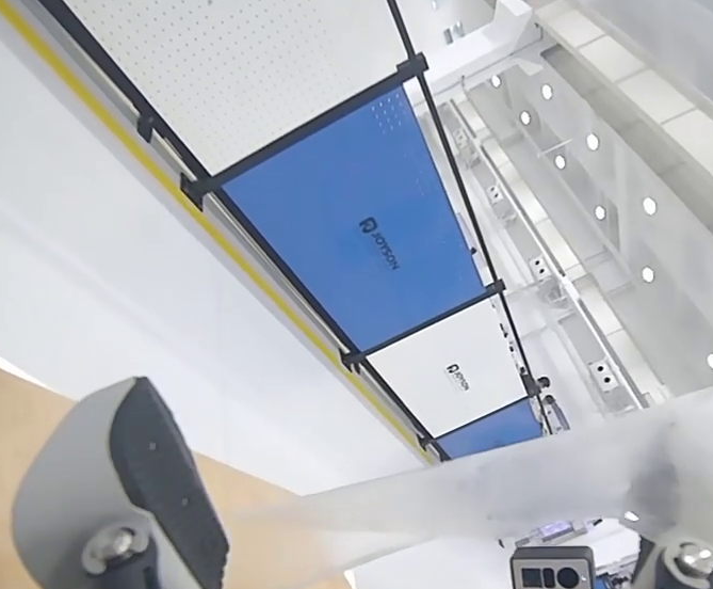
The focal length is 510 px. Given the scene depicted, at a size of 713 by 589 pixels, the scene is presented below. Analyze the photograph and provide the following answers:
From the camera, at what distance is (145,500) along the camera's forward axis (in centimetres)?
8.5

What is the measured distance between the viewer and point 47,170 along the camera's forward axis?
1.586 meters

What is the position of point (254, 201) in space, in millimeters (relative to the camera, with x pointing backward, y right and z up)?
(-2393, -443, 400)

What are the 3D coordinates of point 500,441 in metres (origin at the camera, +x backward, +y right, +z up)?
(-3.903, 1.158, -1.165)

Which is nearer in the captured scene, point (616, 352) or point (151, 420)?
point (151, 420)

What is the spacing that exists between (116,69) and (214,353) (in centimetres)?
105.8

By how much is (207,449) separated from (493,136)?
23.409 feet

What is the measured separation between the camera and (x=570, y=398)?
6059 mm

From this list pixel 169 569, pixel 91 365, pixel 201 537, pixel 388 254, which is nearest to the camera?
pixel 169 569

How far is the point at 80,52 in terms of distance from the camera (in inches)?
80.59

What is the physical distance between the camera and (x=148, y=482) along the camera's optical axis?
9.0 cm

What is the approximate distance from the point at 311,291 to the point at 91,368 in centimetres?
149.2

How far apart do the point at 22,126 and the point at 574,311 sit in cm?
626.3

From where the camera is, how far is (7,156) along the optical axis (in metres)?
1.470

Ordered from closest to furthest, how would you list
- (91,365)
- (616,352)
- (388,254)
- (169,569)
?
(169,569)
(91,365)
(388,254)
(616,352)

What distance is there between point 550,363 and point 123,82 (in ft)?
18.451

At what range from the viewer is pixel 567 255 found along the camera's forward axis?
6.903m

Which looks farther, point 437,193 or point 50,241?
point 437,193

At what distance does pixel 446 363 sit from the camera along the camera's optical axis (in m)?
3.231

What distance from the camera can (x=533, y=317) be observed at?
21.550 ft

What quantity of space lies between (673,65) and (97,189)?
6.105 m

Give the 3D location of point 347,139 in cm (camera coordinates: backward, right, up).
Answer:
(-229.4, -3.0, 64.0)

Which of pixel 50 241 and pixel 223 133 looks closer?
pixel 50 241
